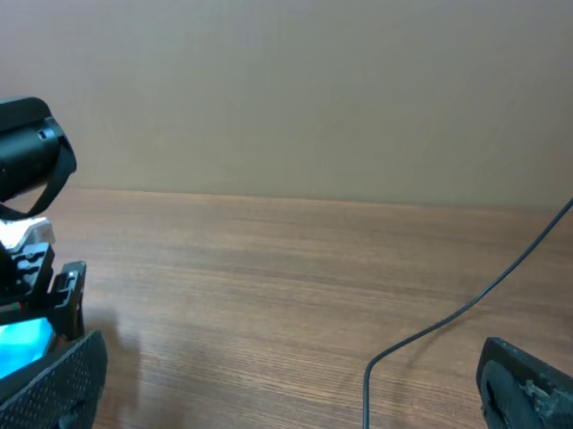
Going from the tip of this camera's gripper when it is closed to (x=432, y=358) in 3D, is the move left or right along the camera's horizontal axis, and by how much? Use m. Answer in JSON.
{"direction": "right", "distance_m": 0.122}

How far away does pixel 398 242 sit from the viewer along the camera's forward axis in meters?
0.499

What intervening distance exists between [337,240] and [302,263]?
7.1cm

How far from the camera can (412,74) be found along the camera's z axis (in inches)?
20.72

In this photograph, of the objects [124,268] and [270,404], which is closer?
[270,404]

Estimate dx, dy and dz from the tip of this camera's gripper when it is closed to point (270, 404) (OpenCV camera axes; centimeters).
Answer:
(-1.4, 11.2, 20.2)

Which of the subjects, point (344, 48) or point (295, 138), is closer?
point (344, 48)

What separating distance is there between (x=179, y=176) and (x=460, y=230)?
48.3 centimetres

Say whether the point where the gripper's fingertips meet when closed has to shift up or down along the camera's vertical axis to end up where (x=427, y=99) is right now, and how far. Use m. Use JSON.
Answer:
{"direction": "up", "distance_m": 0.195}

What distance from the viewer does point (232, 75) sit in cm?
60.0

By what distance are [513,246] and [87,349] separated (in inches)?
19.79

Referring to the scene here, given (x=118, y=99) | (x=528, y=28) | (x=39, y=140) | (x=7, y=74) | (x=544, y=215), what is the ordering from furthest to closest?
(x=7, y=74), (x=118, y=99), (x=544, y=215), (x=528, y=28), (x=39, y=140)

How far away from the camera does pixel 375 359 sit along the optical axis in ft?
1.074

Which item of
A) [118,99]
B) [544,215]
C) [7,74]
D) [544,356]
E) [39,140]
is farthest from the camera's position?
[7,74]

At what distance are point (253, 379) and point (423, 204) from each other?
1.304 ft

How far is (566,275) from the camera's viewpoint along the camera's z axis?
409 millimetres

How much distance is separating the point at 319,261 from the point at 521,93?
0.345 m

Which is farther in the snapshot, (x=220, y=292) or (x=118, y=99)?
(x=118, y=99)

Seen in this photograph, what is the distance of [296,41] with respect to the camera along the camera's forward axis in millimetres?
549

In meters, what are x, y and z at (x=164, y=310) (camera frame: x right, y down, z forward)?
(-0.129, 0.102, 0.411)

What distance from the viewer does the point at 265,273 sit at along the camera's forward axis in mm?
460

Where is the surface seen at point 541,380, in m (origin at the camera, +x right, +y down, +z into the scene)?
(0.048, 0.031, 0.071)

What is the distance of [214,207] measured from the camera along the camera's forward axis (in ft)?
2.119

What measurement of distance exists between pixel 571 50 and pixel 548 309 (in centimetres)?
32.2

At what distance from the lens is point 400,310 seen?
0.381m

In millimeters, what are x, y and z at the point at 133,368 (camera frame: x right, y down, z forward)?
(-134, 135, 340)

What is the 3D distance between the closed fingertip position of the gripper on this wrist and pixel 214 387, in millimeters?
252
